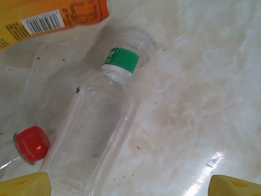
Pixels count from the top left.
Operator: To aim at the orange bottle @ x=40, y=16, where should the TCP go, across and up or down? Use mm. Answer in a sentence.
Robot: Depth aside, aligning with the orange bottle @ x=40, y=16 needs a move of 78 mm left and 76 mm up.
